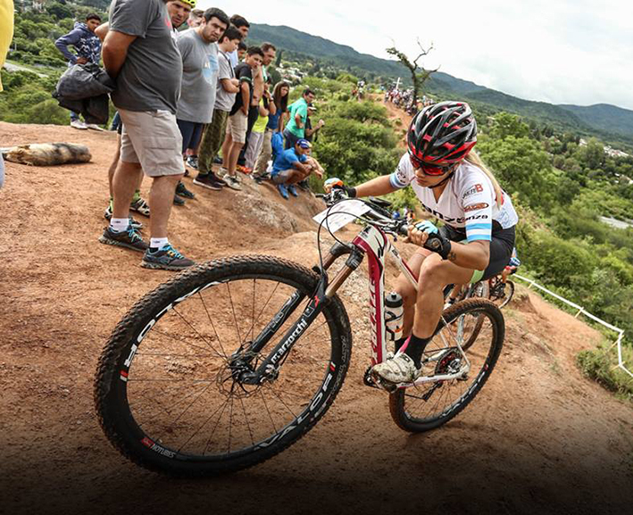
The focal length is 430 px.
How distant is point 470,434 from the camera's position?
406cm

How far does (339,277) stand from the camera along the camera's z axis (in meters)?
2.77

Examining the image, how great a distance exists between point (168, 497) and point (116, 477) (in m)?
0.34

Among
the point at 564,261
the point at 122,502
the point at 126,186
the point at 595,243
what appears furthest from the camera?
the point at 595,243

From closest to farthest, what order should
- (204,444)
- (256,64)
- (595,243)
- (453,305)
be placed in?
1. (204,444)
2. (453,305)
3. (256,64)
4. (595,243)

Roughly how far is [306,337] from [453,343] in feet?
4.99

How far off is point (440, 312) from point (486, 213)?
794 mm

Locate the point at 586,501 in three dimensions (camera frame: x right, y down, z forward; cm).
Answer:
(227, 205, 365)

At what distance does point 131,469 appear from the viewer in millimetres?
2547

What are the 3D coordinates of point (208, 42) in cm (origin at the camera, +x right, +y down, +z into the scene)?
(-149, -297, 600)

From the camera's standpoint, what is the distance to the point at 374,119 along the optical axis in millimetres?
47875

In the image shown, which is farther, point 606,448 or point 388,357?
point 606,448

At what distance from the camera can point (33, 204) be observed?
5188mm

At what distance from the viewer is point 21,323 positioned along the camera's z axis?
3363 millimetres

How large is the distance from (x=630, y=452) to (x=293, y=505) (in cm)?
450

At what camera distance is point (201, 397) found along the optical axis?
329 cm

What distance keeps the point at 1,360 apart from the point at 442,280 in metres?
3.15

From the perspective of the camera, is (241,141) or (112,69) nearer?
(112,69)

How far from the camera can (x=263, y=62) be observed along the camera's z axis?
8492 mm

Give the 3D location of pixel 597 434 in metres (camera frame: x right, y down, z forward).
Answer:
(3.27, 2.05, 5.04)

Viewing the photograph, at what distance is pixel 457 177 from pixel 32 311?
138 inches

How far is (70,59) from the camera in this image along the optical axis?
7398mm
